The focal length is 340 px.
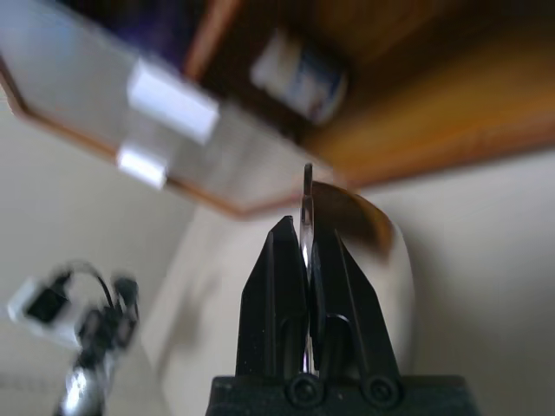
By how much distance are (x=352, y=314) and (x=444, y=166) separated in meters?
0.164

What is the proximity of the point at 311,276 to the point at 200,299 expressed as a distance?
42.6cm

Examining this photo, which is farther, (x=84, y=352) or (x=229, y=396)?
(x=84, y=352)

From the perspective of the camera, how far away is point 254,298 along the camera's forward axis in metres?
0.075

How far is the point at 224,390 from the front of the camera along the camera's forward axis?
0.183 feet

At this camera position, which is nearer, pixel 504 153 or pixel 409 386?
pixel 409 386

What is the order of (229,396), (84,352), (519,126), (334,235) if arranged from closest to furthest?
(229,396) → (334,235) → (519,126) → (84,352)

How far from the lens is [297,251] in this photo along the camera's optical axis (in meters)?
0.085

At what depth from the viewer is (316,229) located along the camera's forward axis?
0.092 m

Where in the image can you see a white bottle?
(298, 73)

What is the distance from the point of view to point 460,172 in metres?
0.195

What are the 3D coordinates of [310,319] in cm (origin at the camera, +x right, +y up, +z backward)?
(0.8, -2.4, -7.5)

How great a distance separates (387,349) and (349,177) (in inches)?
9.10

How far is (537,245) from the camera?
140 mm

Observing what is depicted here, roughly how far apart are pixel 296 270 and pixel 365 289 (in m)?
0.016

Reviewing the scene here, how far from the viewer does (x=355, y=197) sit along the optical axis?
0.148m

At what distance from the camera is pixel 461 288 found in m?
0.160

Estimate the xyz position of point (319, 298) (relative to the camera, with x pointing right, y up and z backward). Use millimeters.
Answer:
(10, -19, -73)
